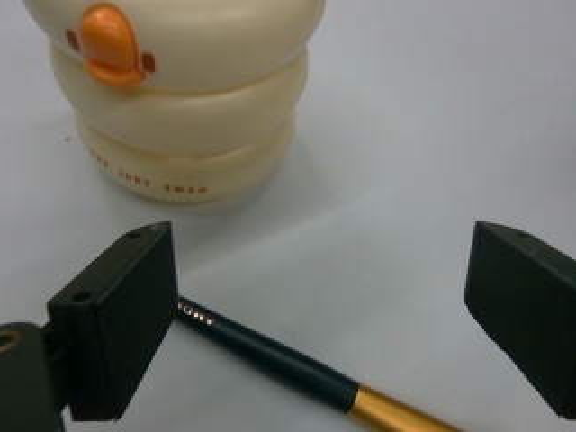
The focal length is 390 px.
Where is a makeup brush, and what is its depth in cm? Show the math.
Position in the image: (369, 407)
Edges: (304, 393), (319, 363)
Size in the image = sqrt((319 - 304)^2 + (393 - 363)^2) = 34 px
True size ≈ 1.2 cm
Depth = focal length * true size / size in the image = 390 * 1.2 / 34 = 13.8 cm
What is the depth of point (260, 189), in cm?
19.4
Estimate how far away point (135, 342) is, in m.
0.075
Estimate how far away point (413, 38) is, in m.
0.288
